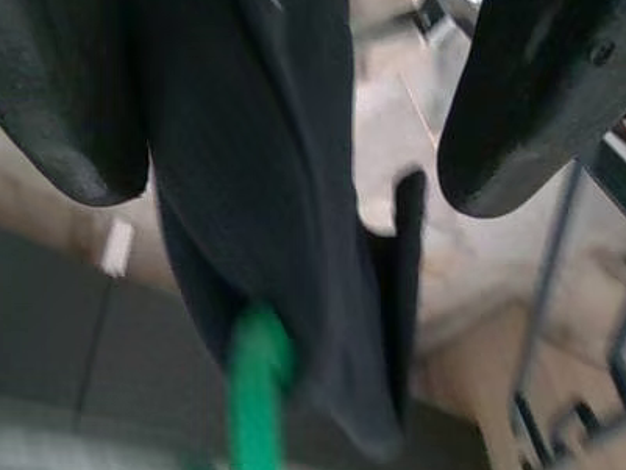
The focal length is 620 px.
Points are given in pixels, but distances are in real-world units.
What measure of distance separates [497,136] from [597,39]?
0.068ft

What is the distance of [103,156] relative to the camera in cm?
7.9

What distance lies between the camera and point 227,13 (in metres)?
0.079

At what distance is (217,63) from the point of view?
0.079m

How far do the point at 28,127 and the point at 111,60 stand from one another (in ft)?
0.043

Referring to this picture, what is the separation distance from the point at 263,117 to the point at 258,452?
41 mm

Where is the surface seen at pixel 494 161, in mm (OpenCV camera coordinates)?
(24, -10, 84)

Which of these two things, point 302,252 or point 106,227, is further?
point 106,227

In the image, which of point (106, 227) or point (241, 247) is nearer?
point (241, 247)

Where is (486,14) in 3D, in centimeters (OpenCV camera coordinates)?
(2.2, -2.8, 8.0)

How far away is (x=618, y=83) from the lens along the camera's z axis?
0.213 feet

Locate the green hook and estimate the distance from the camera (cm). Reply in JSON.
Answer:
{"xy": [258, 456], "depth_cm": 6.8}

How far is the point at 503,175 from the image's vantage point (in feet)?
0.278

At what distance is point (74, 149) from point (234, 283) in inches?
1.10

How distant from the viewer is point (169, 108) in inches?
3.14

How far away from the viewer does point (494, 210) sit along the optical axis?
0.095 meters

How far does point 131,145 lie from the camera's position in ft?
0.276

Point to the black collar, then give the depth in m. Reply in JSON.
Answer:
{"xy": [250, 177], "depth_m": 0.081}
